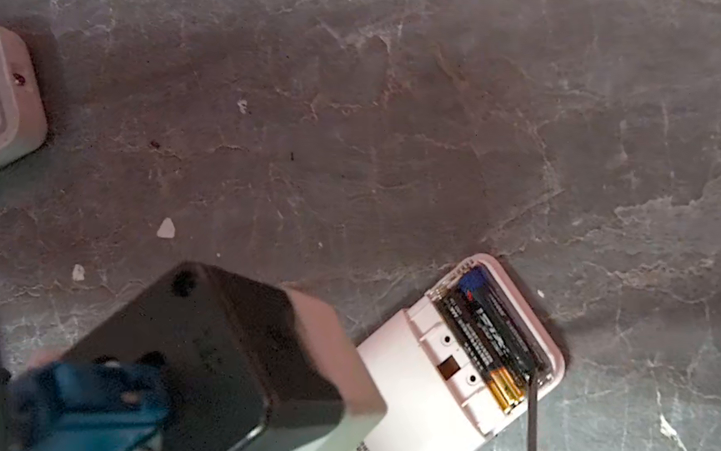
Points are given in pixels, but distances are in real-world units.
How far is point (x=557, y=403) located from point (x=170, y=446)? 14 centimeters
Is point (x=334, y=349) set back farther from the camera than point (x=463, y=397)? no
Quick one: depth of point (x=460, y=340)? 20 centimeters
